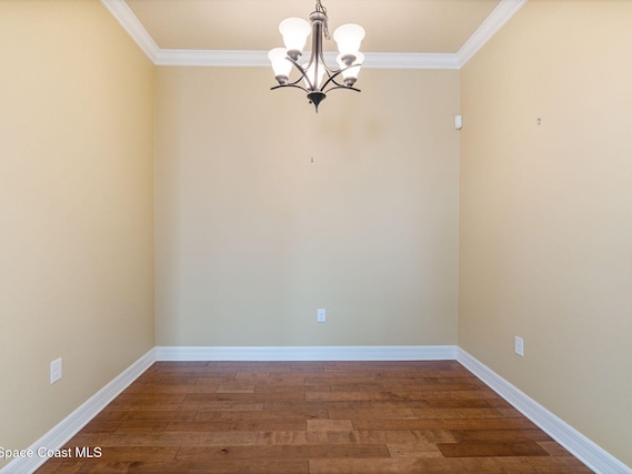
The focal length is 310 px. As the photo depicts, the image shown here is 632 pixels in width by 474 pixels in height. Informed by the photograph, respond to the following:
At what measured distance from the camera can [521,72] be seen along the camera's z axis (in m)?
2.23

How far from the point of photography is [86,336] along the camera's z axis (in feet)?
6.53

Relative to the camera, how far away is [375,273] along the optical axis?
307 cm

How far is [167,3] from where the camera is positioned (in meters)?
2.27

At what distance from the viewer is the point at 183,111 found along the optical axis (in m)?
2.94

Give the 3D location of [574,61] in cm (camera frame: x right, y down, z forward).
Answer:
(145, -98, 180)

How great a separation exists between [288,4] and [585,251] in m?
2.49

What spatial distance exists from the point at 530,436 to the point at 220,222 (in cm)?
280

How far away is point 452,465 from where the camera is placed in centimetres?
170

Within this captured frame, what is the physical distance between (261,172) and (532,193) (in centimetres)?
217

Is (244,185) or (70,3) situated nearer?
(70,3)

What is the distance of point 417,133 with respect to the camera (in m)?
3.07

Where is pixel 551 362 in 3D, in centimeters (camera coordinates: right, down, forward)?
(145, 77, 198)

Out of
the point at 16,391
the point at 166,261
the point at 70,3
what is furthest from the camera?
the point at 166,261

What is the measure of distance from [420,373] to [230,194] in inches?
93.8

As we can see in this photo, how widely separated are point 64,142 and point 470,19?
3.00 m

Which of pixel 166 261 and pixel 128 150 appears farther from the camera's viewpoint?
pixel 166 261

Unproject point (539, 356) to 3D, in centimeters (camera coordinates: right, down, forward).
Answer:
(144, 78, 208)

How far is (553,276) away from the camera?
1.97 m

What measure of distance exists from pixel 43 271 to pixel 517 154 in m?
3.06

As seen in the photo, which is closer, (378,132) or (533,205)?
(533,205)

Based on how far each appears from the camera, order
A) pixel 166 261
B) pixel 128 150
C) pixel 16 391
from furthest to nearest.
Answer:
pixel 166 261, pixel 128 150, pixel 16 391

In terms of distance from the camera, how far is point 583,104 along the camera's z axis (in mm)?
1755
